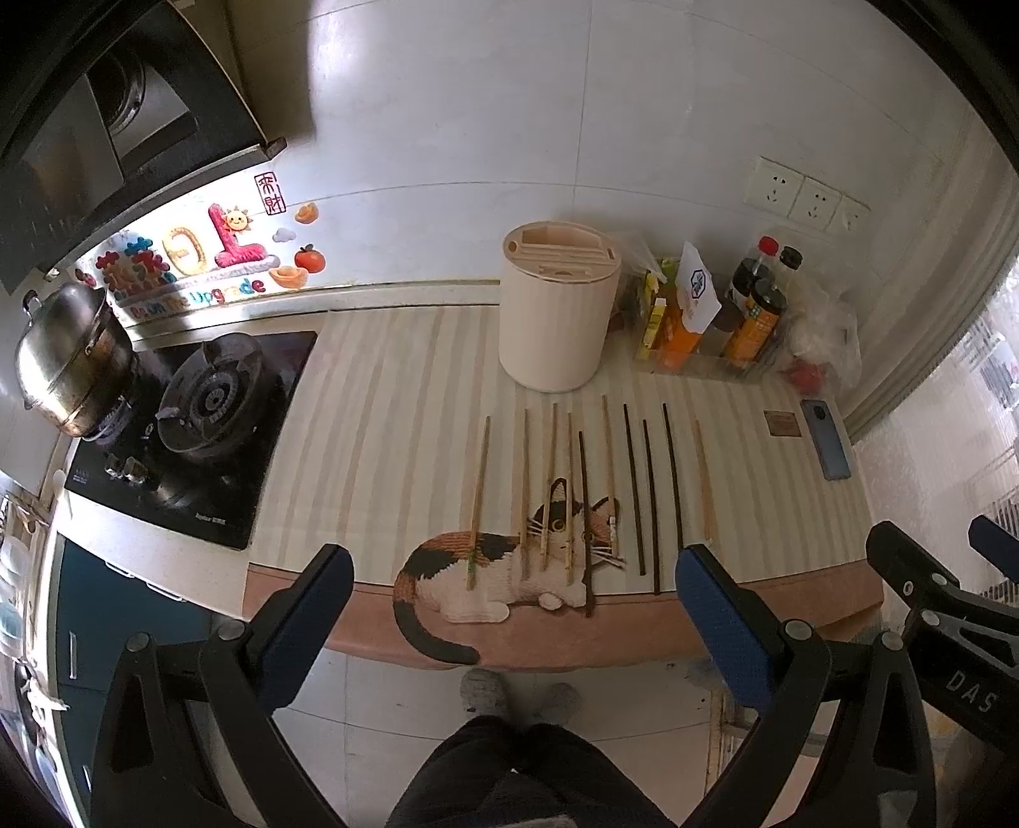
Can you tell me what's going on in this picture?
A kitchen counter with a striped, cat-decorated cover has light and dark chopsticks laid out in a loose row, with a stove on the left and bottles of condiments near the wall, while gripper arms reach in from the bottom.
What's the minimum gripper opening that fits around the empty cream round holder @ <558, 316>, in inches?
Probably around 5.5 inches.
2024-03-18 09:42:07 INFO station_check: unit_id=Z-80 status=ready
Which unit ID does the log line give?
The log line gives the unit ID as Z-80.
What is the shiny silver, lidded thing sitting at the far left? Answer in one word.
Pot
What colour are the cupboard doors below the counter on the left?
The cupboard doors are a dark teal blue.
